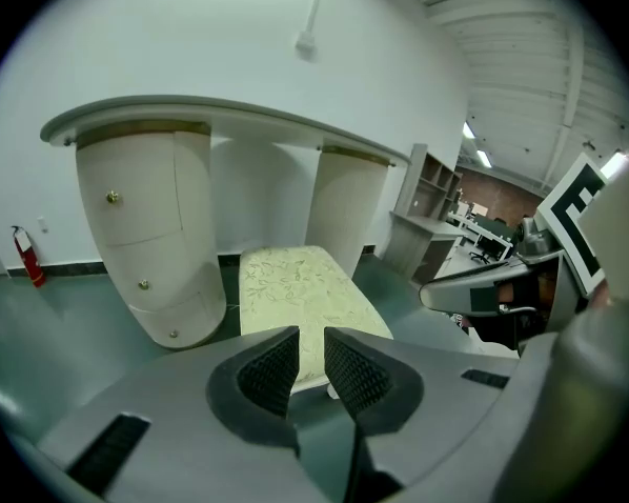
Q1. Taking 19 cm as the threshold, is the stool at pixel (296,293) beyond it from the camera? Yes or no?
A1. yes

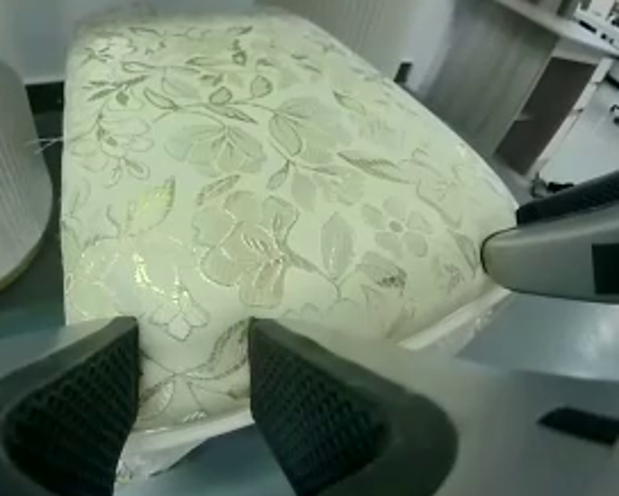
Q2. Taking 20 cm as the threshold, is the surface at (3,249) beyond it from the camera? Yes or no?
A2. yes

